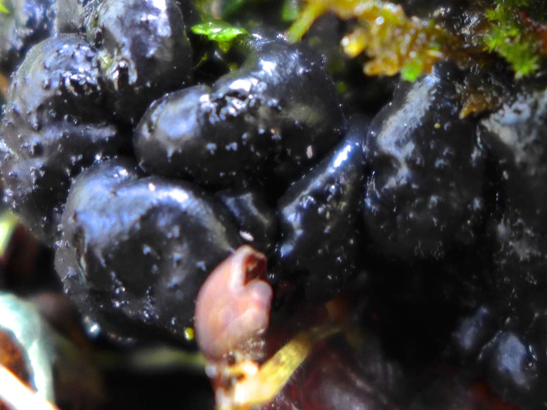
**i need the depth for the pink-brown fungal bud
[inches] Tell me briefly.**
Around 1.6 in.

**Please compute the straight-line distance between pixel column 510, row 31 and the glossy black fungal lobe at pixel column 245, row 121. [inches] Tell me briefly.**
approx 0.5 in

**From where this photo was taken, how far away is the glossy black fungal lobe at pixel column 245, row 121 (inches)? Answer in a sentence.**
It's 1.7 in away.

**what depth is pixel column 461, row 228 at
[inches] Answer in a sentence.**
The camera is 1.8 in from pixel column 461, row 228.

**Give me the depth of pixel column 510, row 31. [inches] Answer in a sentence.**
The depth is 1.7 in.

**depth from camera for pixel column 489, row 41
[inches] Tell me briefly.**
Estimated at 1.7 in.

